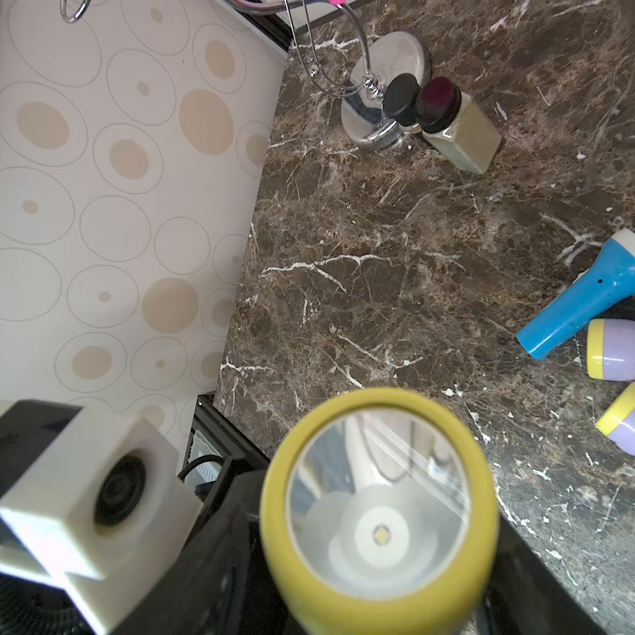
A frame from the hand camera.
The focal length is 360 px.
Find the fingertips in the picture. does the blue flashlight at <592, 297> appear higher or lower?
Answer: The blue flashlight at <592, 297> is higher in the picture.
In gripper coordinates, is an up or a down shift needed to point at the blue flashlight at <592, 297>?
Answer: It's down in the gripper's frame.
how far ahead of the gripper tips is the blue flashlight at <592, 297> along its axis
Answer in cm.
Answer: Approximately 19.9 cm.
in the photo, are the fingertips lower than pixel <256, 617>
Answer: No.
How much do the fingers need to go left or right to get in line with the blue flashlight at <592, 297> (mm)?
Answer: Should be 188 mm to the right.
